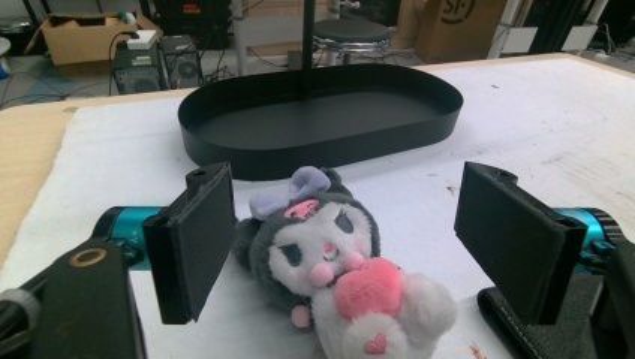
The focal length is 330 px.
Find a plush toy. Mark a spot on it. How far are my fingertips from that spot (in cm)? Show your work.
Where the fingertips would meet: at (345, 201), depth ≈ 11.4 cm
Plush toy: at (379, 311), depth ≈ 12.8 cm
Forward = object depth − fingertip depth = 12.8 − 11.4 = 1.4 cm
Right of the fingertips ≈ 1.5 cm
Down from the fingertips ≈ 4.5 cm
Total distance = √(forward² + right² + down²) = √(1.4² + 1.5² + 4.5²) = 4.9 cm
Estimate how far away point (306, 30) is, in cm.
34.1
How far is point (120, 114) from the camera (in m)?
0.343
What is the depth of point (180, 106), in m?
0.291
